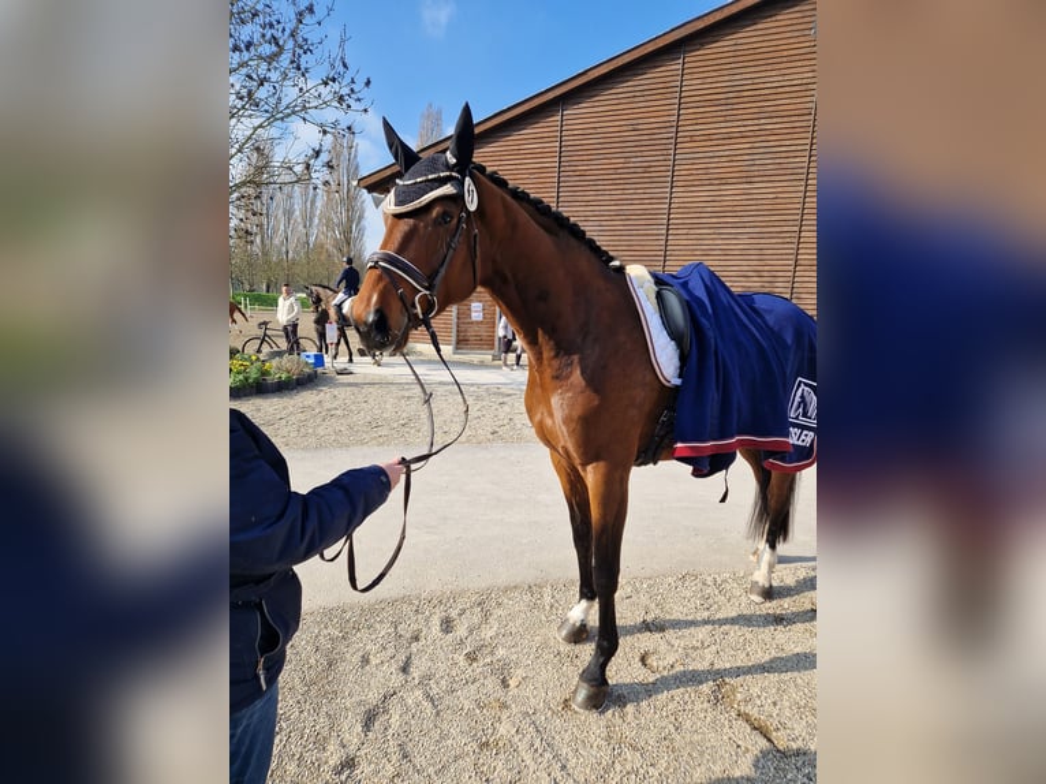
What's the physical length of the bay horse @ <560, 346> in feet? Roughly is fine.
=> 7 feet.
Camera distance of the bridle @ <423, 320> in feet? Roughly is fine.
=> 6 feet.
